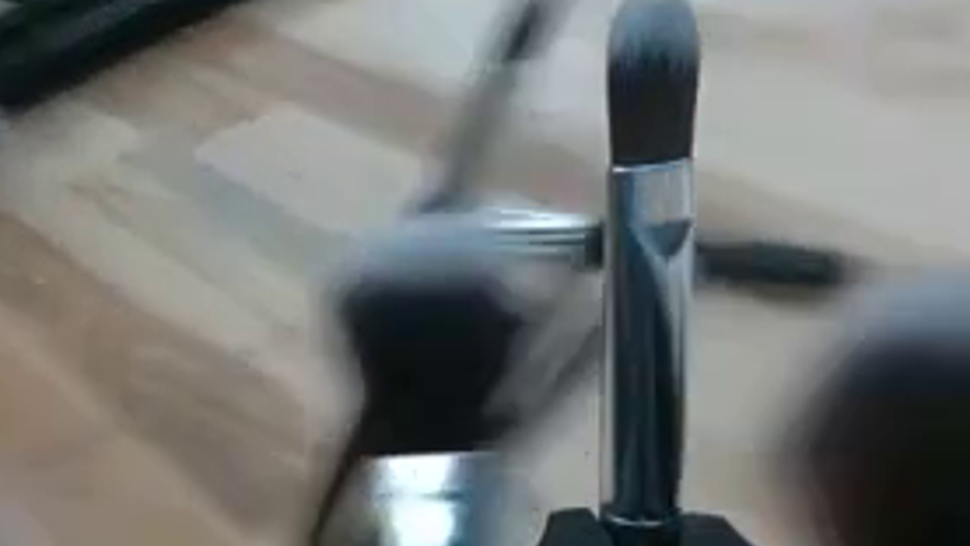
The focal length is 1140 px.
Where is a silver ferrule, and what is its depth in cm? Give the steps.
Location: (649, 190)
Endpoints: (647, 166), (647, 523)
Size in pixels = 523 - 166 = 357 px
Actual size ≈ 3.0 cm
Depth = focal length * actual size / size in pixels = 1140 * 3.0 / 357 = 9.6 cm
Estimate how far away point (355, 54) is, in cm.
44.0
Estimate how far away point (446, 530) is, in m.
0.12
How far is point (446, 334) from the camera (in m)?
0.12
